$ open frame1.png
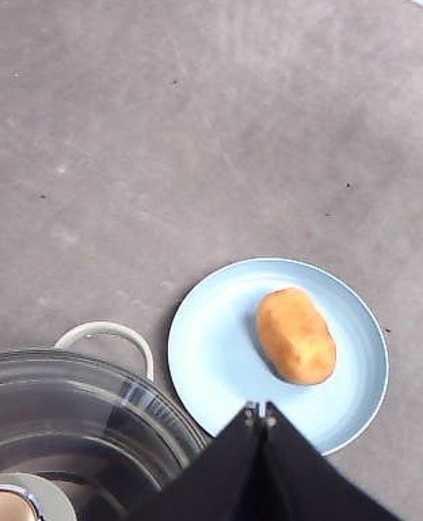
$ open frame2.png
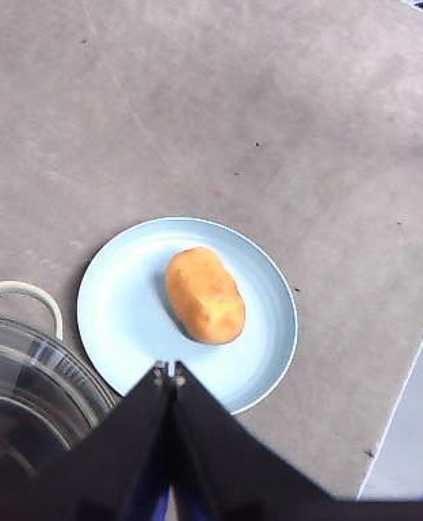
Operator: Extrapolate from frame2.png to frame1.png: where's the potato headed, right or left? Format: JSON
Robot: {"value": "right"}
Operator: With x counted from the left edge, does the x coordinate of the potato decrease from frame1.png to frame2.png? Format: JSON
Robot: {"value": "yes"}
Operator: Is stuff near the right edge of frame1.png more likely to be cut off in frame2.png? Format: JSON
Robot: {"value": "no"}
